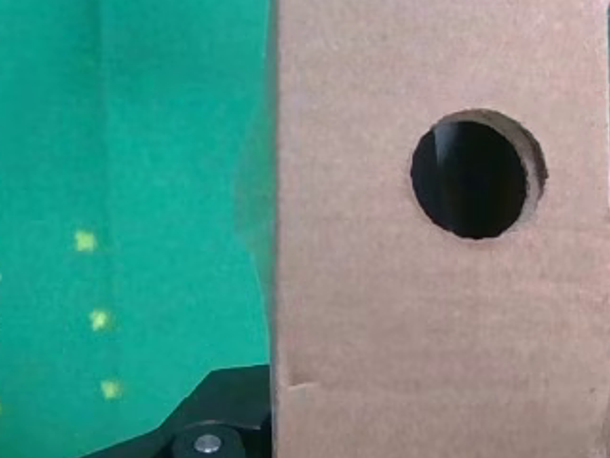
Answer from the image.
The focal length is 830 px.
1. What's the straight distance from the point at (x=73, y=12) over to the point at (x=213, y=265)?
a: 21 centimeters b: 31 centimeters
a: 21 centimeters
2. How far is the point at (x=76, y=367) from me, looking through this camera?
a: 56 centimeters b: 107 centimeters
a: 56 centimeters
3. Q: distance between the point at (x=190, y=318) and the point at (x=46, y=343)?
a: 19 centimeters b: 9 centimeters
b: 9 centimeters
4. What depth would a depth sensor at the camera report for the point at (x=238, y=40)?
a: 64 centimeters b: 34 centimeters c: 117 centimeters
a: 64 centimeters
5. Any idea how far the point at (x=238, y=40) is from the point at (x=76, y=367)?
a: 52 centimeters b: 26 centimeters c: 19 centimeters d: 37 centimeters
b: 26 centimeters
